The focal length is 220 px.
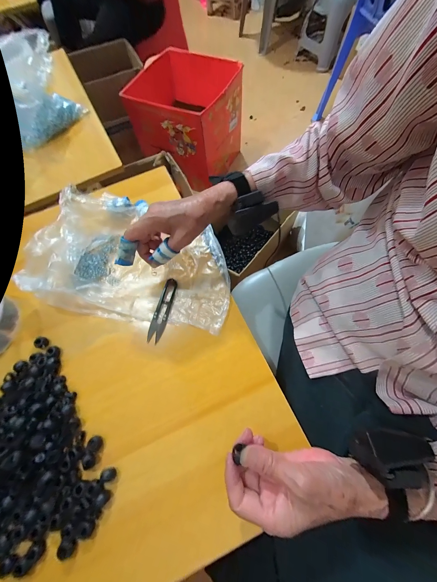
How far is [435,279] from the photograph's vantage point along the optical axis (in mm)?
204

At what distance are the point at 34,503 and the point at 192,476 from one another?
186mm

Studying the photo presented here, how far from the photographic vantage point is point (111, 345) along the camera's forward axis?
336 mm

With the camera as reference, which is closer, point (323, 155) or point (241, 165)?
point (323, 155)

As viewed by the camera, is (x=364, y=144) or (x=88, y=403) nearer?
(x=364, y=144)

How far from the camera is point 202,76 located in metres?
0.969

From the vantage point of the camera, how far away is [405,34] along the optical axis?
146mm

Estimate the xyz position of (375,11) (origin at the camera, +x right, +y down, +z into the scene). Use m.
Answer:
(0.578, -1.032, 0.816)

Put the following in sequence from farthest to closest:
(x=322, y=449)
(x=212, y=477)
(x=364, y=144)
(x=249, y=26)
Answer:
(x=249, y=26)
(x=212, y=477)
(x=322, y=449)
(x=364, y=144)

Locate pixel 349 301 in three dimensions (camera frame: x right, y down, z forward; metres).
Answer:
(0.167, 0.013, 0.283)

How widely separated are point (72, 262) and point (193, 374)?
0.247m

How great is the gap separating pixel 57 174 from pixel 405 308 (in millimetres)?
687

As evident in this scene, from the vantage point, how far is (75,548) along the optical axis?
249 mm

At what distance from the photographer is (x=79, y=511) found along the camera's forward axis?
0.836ft

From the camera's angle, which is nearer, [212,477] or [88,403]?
[212,477]

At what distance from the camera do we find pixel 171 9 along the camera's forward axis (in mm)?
1014

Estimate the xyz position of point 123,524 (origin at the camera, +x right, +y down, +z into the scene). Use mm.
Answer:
(-111, 272, 257)

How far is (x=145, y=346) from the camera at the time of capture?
331mm

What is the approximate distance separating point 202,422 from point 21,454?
0.718 ft

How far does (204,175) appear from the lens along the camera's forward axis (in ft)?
3.293

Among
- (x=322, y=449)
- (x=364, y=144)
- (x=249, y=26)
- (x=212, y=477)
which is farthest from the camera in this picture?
(x=249, y=26)

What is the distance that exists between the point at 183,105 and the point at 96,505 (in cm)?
138.6

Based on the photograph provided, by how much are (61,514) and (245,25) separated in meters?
2.637
